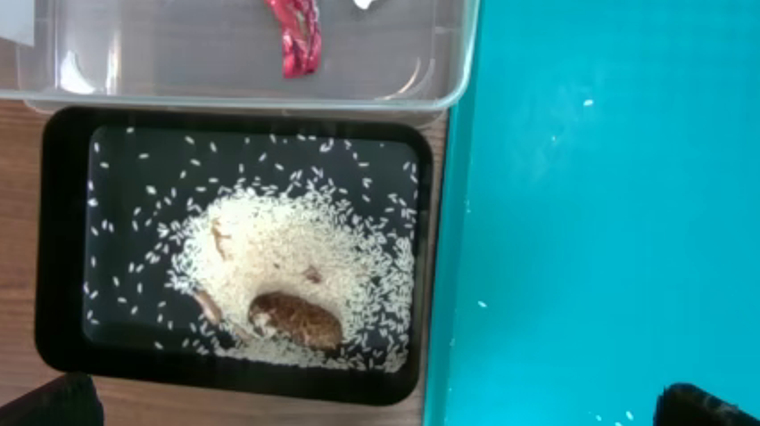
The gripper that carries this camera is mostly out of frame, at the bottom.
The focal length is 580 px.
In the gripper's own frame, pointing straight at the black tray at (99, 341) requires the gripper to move down.
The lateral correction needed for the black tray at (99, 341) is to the left.
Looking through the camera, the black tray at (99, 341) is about 43.6 centimetres away.
